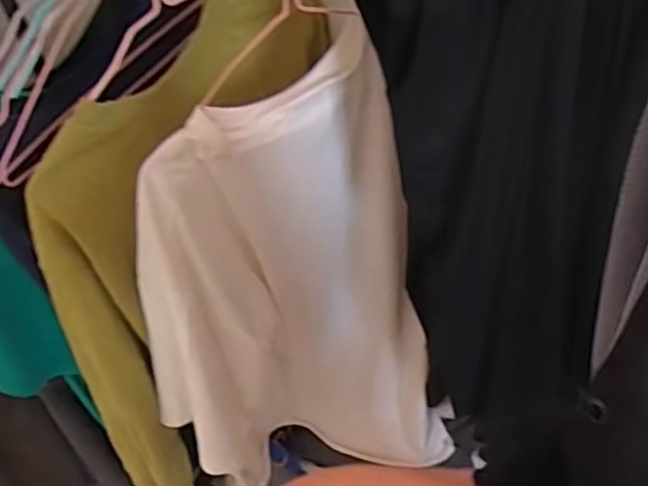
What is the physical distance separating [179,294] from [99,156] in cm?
16.6

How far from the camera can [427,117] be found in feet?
2.035

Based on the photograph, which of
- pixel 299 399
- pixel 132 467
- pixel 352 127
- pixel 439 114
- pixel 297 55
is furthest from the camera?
pixel 299 399

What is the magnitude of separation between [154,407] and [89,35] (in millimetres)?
471

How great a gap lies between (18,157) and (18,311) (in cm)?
19.8

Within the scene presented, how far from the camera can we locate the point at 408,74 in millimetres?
600

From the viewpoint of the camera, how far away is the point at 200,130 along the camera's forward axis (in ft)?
2.135

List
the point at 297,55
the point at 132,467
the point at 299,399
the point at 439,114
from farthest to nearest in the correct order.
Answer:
1. the point at 299,399
2. the point at 132,467
3. the point at 297,55
4. the point at 439,114

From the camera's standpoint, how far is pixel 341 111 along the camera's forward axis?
742 mm

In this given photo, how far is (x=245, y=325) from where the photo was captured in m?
0.797

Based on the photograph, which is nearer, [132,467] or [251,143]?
[251,143]

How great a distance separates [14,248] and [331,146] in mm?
361

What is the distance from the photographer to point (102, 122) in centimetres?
70.1

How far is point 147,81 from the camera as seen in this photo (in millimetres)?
725

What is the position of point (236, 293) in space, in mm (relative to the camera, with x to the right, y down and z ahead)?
(-99, 58, 772)

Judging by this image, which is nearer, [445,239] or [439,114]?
[439,114]

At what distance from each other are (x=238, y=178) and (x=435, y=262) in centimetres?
23.3

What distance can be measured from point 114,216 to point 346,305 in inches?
13.78

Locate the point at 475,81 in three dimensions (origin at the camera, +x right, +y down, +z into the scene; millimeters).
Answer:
(130, -139, 584)

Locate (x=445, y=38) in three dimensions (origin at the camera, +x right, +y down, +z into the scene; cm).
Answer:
(10.2, -17.1, 56.8)

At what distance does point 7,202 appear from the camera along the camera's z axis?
2.391ft

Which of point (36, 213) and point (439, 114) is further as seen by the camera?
point (36, 213)

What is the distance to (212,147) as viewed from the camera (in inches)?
26.21
